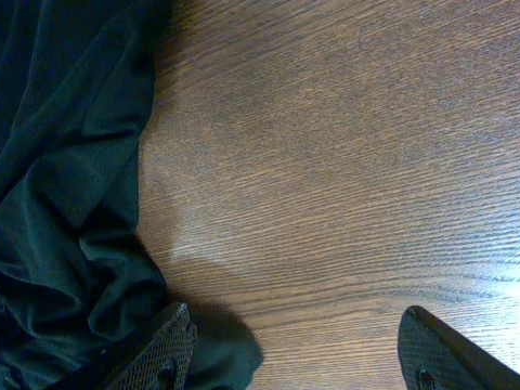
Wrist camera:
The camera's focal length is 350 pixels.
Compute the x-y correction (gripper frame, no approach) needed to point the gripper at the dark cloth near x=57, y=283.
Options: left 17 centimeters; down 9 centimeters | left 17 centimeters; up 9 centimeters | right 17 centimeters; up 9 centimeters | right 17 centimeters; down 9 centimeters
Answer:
left 17 centimeters; down 9 centimeters
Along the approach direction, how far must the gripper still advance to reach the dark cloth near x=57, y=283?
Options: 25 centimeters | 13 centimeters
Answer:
13 centimeters
